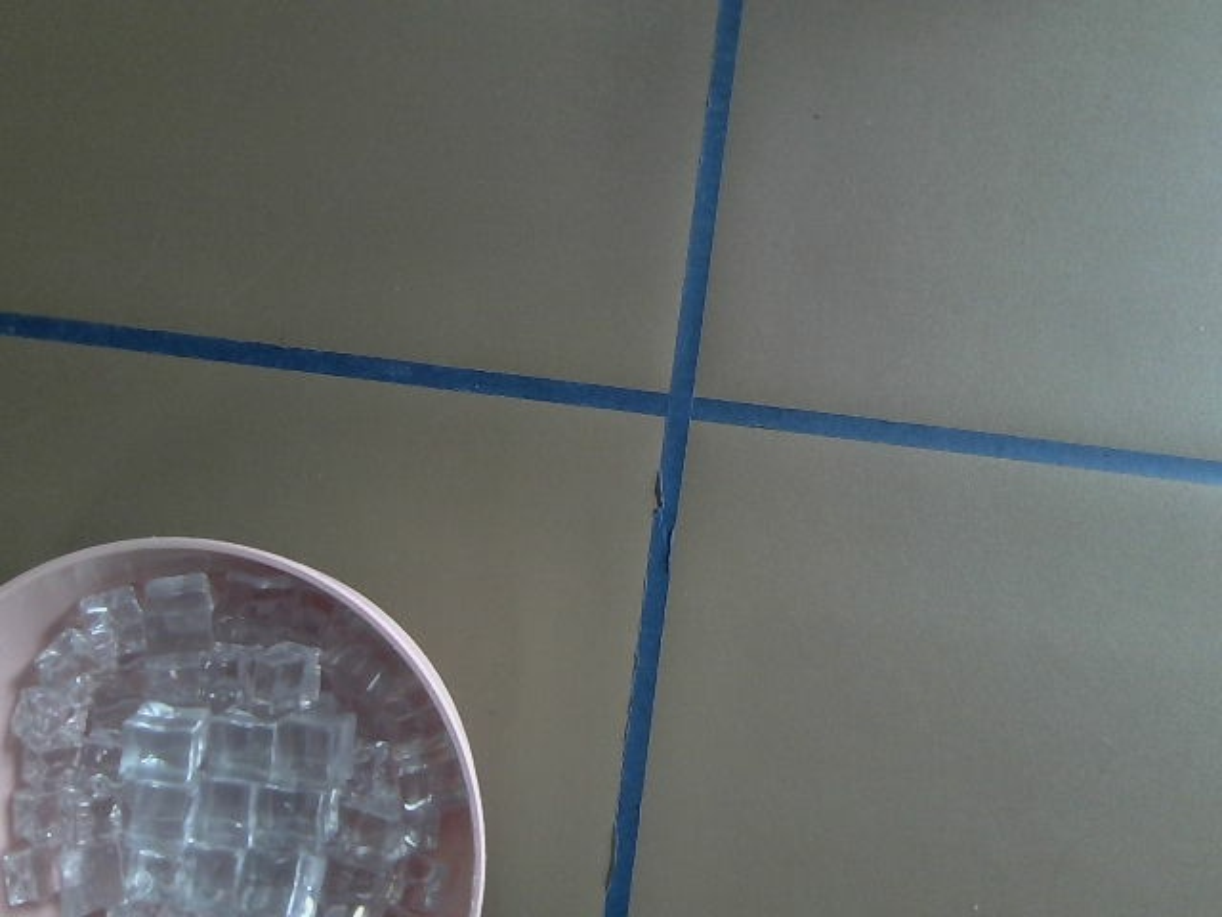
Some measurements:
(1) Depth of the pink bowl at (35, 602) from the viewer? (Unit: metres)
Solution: 0.30 metres, roughly.
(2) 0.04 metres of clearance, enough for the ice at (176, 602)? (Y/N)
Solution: Y
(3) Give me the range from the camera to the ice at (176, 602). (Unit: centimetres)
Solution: Close to 33 centimetres.
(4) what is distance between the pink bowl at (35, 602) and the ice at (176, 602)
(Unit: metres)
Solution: About 0.04 metres, straight-line.
